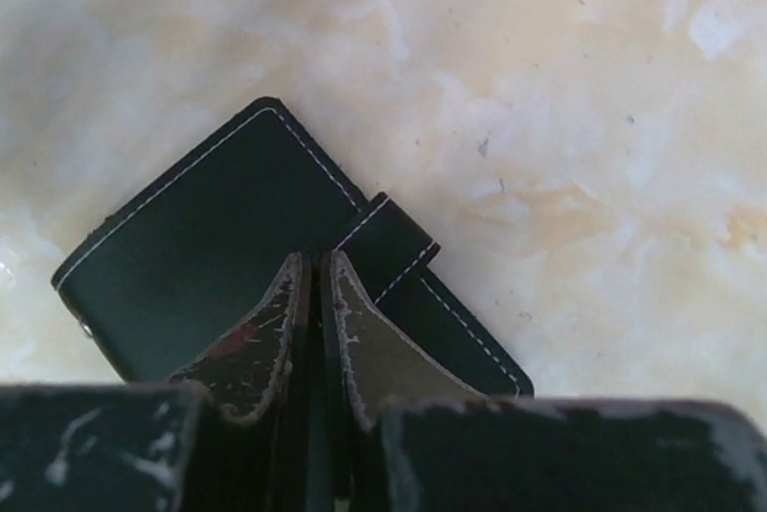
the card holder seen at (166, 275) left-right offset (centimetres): 4.3 to the left
